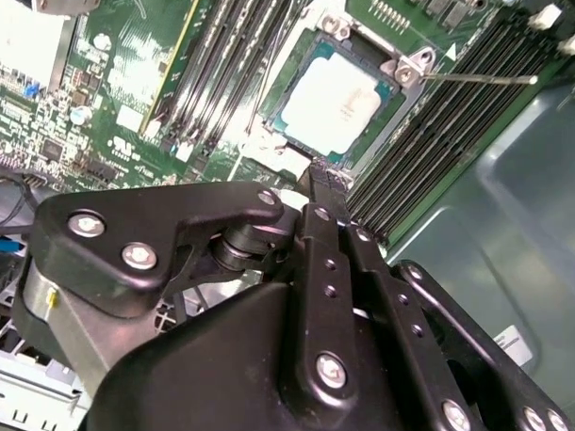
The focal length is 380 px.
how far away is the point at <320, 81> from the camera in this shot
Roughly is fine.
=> The point at <320, 81> sits about 19 cm away.
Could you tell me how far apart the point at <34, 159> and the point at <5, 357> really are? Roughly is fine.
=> It's about 12 cm.
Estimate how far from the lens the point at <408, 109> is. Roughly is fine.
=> Roughly 21 cm from the viewpoint.
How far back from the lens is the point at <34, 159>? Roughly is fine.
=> 23 cm or so.
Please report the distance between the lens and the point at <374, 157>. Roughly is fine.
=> Around 22 cm.
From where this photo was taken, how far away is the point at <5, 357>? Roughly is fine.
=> The camera is 22 cm from the point at <5, 357>.
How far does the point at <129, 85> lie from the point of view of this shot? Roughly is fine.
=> Close to 21 cm.
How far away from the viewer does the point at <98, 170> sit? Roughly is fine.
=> The camera is 24 cm from the point at <98, 170>.
